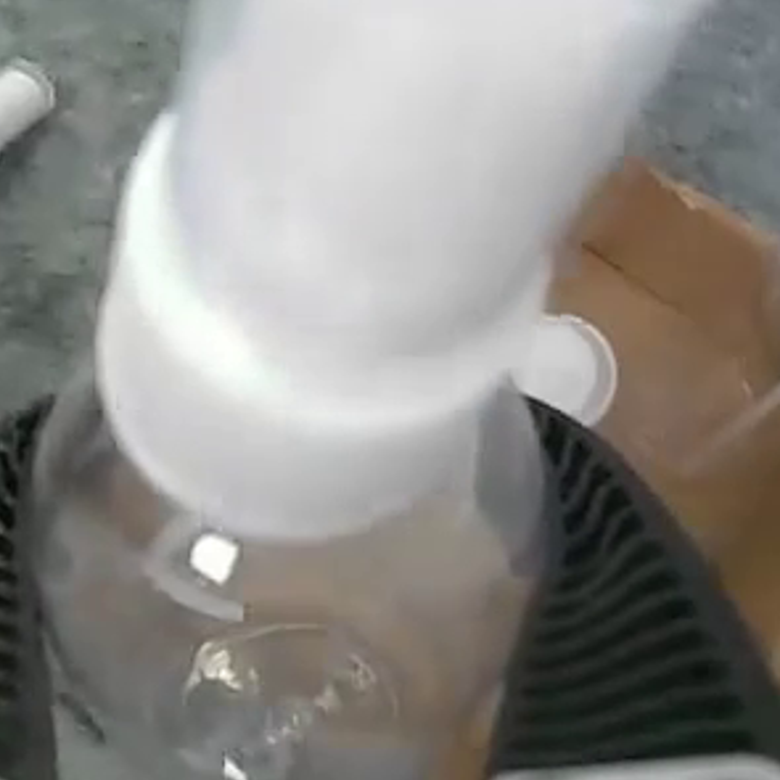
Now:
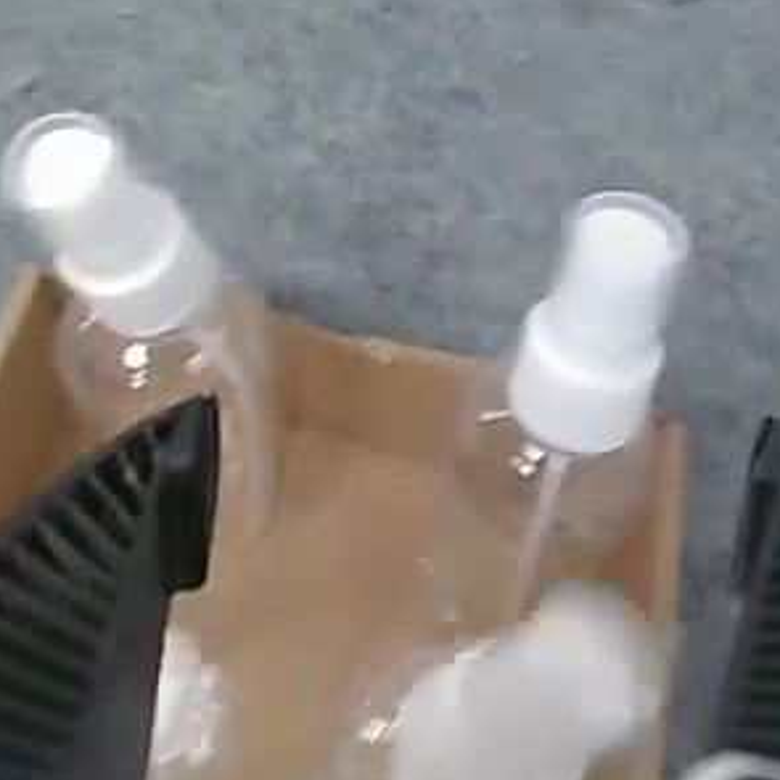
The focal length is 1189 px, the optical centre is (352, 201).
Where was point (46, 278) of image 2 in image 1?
hidden
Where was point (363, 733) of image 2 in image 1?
hidden
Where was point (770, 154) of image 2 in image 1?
out of view
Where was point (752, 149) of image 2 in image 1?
out of view
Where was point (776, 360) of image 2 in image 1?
out of view
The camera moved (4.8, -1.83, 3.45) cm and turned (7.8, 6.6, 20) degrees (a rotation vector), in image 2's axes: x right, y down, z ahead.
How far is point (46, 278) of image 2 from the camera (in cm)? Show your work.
Match in image 1: hidden, so can't triangulate
Depth by eye ≈ 28.7 cm
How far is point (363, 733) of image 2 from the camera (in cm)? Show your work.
Match in image 1: hidden, so can't triangulate
Depth by eye ≈ 27.7 cm
